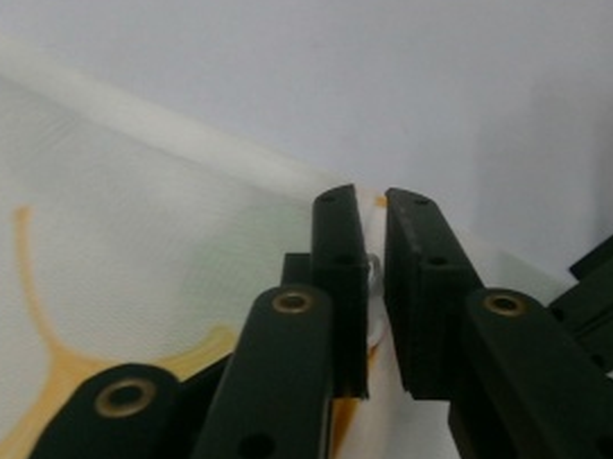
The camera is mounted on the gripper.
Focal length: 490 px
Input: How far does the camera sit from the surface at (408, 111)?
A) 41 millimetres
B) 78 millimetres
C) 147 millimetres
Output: C)
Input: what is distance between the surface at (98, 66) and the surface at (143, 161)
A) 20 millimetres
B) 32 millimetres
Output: B)
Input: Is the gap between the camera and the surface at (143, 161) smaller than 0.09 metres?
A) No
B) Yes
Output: A)
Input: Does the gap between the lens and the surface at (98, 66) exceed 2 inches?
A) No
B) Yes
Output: B)
